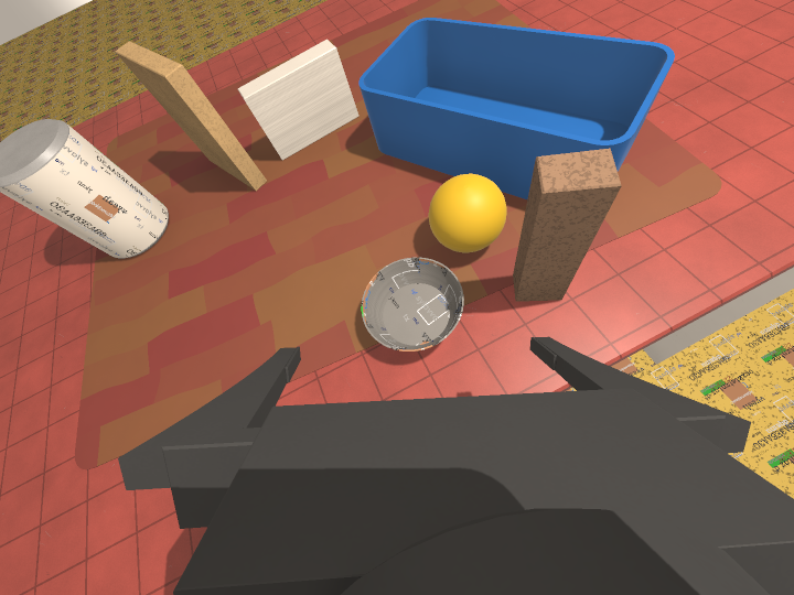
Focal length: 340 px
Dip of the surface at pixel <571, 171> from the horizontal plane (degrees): 0 degrees
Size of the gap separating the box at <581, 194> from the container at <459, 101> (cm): 6 centimetres
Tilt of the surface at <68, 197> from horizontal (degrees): 90 degrees
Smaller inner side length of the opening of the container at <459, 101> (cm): 10 centimetres
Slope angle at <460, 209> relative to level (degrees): 34 degrees
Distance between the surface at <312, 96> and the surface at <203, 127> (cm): 11 centimetres
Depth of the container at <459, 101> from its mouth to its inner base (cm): 6 centimetres
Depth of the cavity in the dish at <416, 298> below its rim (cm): 2 centimetres
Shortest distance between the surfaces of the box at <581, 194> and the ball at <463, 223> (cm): 2 centimetres
